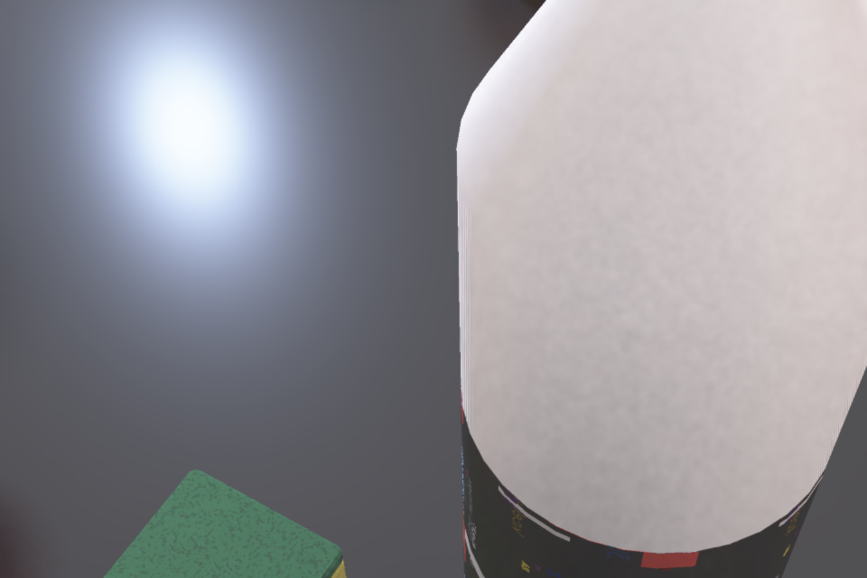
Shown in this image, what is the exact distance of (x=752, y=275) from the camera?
21.5 centimetres

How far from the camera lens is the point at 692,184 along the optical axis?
8.23 inches

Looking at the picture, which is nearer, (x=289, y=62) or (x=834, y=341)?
(x=834, y=341)

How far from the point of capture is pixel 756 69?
0.201 m

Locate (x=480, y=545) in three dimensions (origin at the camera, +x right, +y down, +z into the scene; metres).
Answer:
(0.012, 0.065, 0.330)

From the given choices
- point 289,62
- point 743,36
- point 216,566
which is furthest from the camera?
point 289,62

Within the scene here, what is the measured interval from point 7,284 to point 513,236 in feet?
1.168

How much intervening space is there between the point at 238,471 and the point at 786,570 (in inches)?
7.69

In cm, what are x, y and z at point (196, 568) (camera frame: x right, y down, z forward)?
(-7.6, 9.0, 41.9)

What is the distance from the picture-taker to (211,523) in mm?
429

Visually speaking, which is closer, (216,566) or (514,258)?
(514,258)

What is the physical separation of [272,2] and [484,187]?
0.431m

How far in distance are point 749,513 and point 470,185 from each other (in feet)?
0.309

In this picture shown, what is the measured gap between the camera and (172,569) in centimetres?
41.9

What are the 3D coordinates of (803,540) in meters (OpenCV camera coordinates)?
(0.128, 0.087, 0.451)

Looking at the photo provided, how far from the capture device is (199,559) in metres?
0.421

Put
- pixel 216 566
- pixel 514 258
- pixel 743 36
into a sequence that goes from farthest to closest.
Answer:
pixel 216 566 > pixel 514 258 > pixel 743 36

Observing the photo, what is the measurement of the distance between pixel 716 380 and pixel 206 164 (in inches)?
14.95

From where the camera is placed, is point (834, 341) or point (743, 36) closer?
point (743, 36)

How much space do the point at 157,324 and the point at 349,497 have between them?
112 mm

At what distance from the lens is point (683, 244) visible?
213 mm

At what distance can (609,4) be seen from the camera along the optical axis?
208 mm

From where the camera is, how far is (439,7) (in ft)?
2.077
